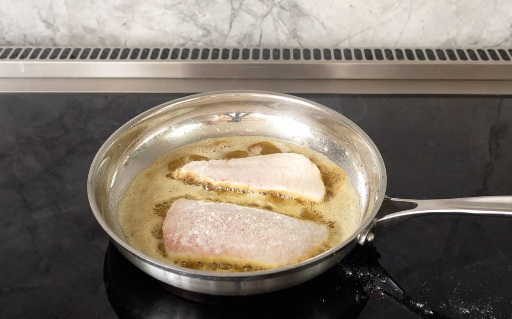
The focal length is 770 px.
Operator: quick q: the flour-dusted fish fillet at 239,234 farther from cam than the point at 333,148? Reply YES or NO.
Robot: NO.
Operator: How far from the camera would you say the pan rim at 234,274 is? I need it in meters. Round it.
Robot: 0.61 meters.
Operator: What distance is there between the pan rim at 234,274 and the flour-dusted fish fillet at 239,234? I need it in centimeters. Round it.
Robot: 8 centimeters.
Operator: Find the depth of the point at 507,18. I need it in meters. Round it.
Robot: 0.93 meters.
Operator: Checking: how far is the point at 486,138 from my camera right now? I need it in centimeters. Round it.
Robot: 86 centimeters.
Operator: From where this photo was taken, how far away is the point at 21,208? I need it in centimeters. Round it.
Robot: 76 centimeters.
